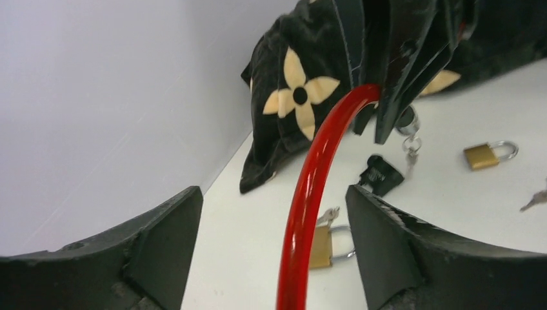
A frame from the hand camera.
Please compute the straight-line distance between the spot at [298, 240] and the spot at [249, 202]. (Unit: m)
0.507
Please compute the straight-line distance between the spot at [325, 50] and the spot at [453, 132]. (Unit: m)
0.256
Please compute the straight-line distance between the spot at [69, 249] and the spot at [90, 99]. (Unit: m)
0.614
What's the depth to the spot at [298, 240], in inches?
4.6
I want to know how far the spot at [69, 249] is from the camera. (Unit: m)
0.075
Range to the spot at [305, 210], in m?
0.124
